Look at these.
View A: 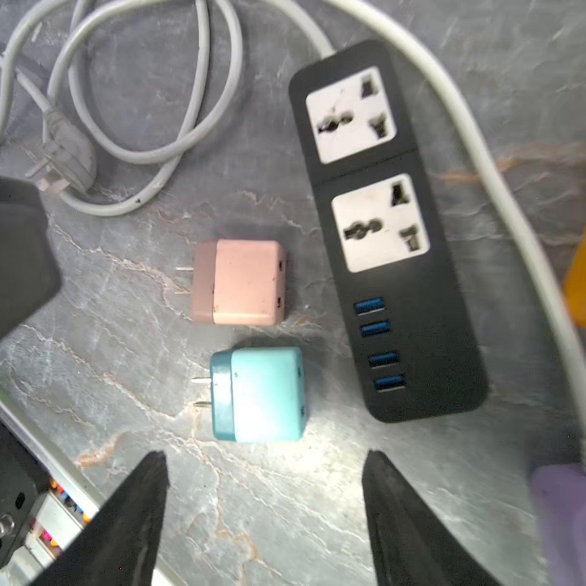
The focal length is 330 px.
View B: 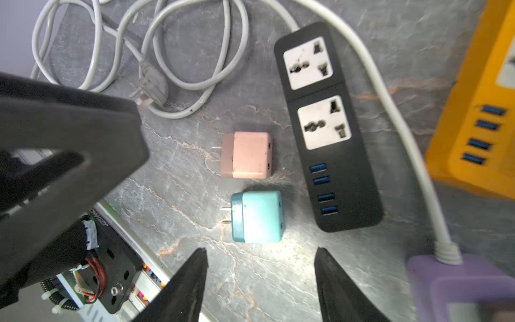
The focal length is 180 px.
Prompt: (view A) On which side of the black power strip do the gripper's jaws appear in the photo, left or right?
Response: Left.

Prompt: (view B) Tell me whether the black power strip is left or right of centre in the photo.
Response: Right.

